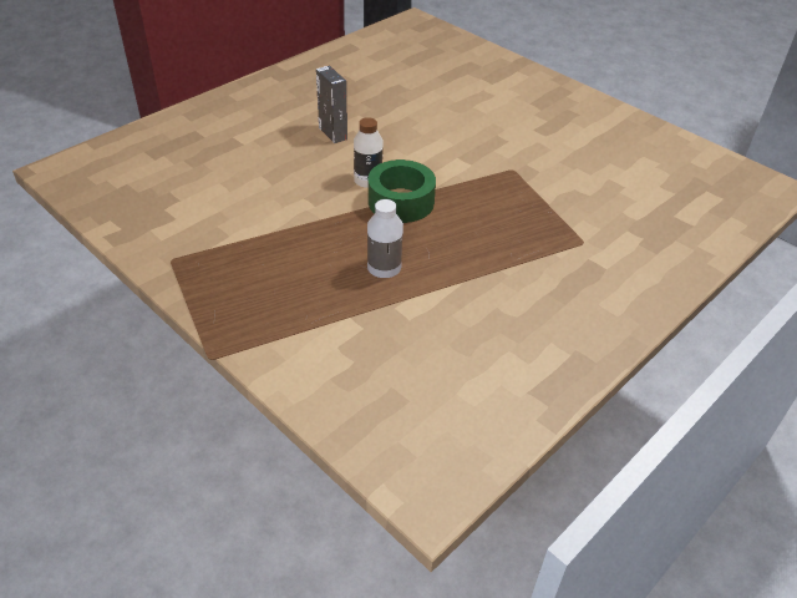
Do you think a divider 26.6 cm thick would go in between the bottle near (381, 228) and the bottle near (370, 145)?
Nope.
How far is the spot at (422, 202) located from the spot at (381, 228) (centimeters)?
16.6
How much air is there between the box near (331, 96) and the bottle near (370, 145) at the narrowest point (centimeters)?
10.3
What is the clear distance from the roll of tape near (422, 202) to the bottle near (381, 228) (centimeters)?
8.4
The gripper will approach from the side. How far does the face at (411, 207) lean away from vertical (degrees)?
0
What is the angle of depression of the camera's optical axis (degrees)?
44
